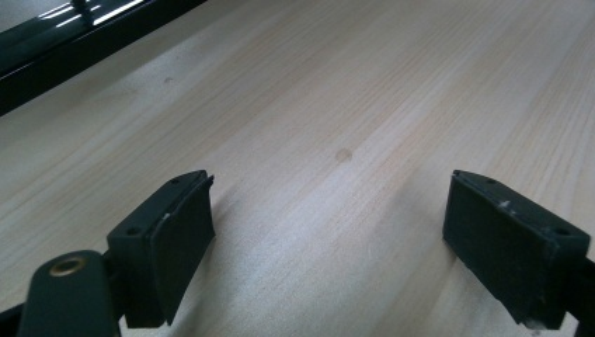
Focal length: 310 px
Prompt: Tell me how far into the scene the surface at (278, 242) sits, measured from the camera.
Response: Close to 10.1cm.

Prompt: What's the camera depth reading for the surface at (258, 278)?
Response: About 9.5cm from the camera.

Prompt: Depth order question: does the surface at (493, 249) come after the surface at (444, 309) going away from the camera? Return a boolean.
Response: false

